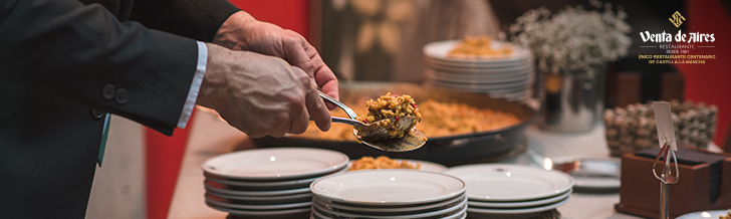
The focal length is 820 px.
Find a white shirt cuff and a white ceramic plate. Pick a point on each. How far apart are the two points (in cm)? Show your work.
White shirt cuff: at (194, 85), depth ~ 95.1 cm
White ceramic plate: at (388, 186), depth ~ 116.0 cm
Offset across the image ~ 26.8 cm
Depth offset = 116.0 - 95.1 = 20.9 cm
Total distance = sqrt(offset across the image**2 + depth offset**2) = sqrt(26.8**2 + 20.9**2) = 34.0 cm
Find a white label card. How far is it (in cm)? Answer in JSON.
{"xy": [665, 124], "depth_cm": 106.8}
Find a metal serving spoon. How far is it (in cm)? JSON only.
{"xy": [379, 131], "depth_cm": 112.3}
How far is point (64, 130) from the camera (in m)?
1.082
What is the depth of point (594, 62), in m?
1.896
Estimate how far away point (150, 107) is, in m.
0.938
